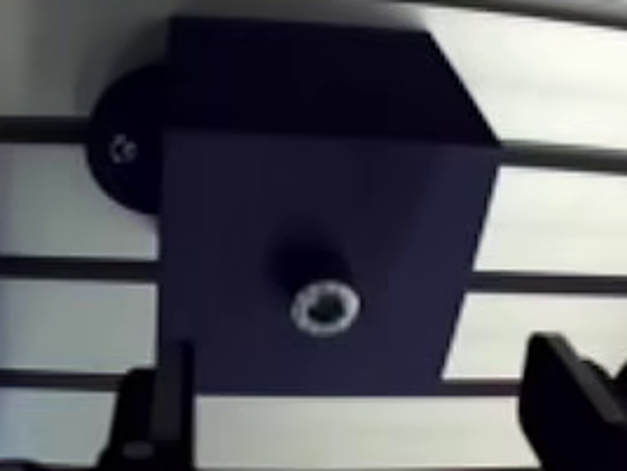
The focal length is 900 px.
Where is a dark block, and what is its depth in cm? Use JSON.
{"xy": [319, 209], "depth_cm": 19.6}
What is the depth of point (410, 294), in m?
0.210
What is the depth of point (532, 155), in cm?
27.4
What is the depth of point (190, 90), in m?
0.200
